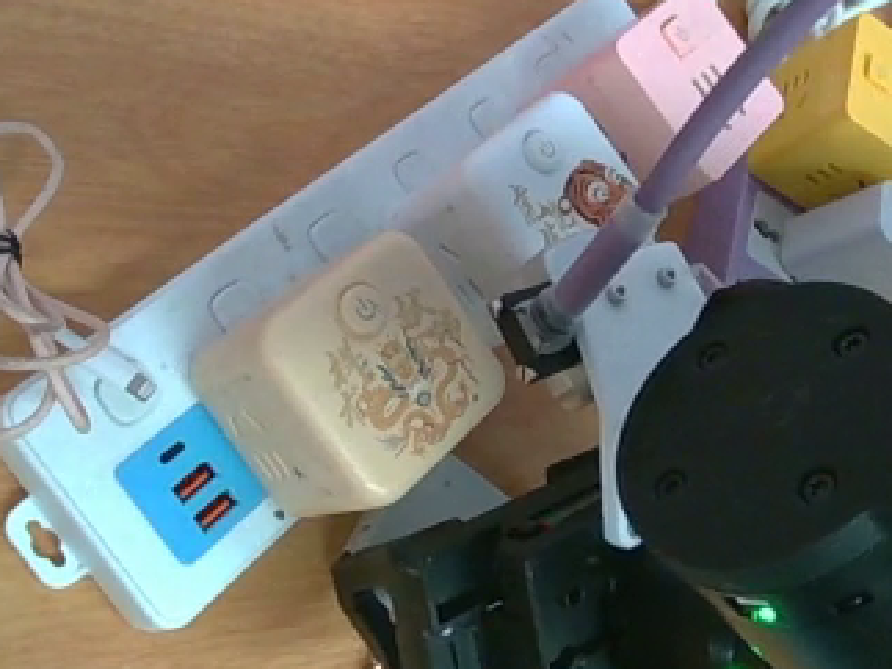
Toward which side edge of the image should the long white power strip seen at (125, 512) be moved to line up with the gripper?
Answer:
Right
In the direction the gripper is pointing, would moving 3 inches leave the fingertips short of the long white power strip seen at (125, 512)?
Answer:
Yep
